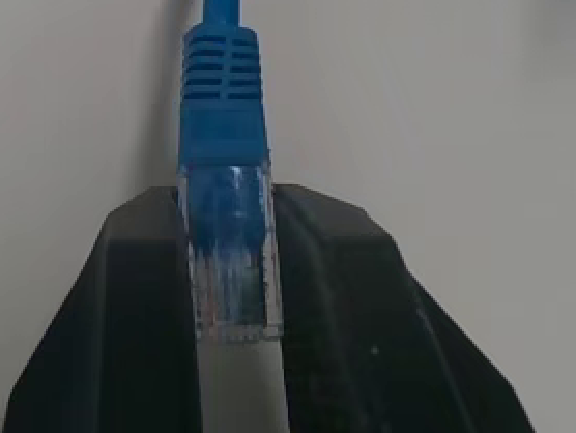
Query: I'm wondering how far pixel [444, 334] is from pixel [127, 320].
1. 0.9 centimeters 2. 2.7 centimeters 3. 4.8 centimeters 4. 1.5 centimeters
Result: 2.
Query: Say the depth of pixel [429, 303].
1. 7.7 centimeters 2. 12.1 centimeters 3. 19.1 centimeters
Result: 1.
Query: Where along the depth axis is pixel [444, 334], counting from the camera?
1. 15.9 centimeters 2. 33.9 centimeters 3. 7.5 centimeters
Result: 3.
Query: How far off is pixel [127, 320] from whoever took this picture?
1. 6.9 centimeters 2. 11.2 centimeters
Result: 1.
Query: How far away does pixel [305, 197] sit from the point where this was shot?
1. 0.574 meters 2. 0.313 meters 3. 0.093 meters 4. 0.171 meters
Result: 3.
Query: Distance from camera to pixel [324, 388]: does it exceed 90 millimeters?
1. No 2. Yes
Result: 1.
